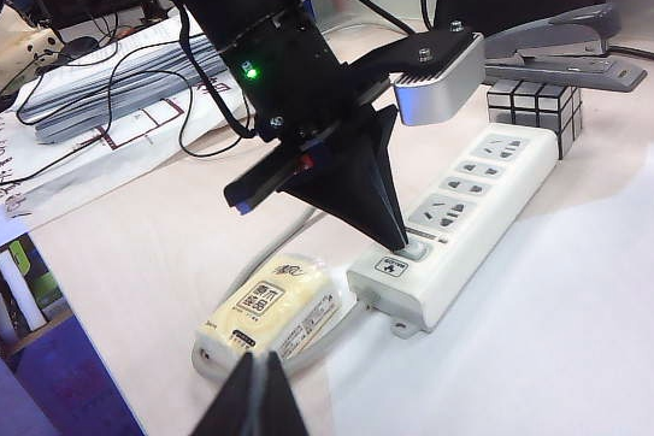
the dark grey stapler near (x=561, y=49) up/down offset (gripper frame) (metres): 0.075 down
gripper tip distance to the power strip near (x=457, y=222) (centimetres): 28.1
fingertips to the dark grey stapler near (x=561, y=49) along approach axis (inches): 13.2
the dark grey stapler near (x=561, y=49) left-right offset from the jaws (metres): 0.192 right
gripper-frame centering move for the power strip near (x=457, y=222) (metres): 0.100 right and 0.147 down
